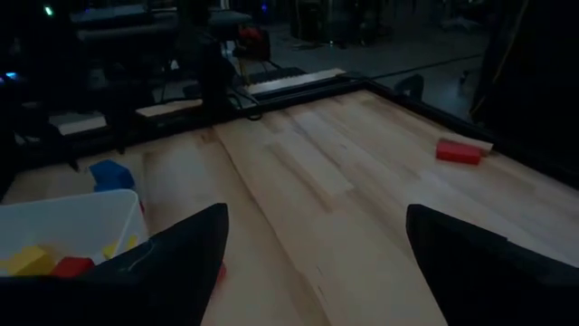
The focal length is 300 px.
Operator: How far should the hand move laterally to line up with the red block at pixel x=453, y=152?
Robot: Right by 241 millimeters
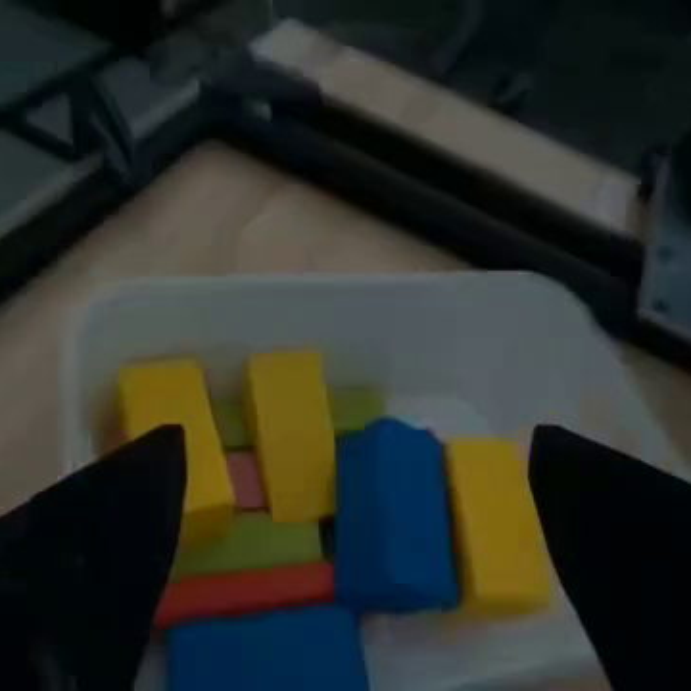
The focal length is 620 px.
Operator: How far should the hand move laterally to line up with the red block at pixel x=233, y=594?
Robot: Left by 34 millimeters
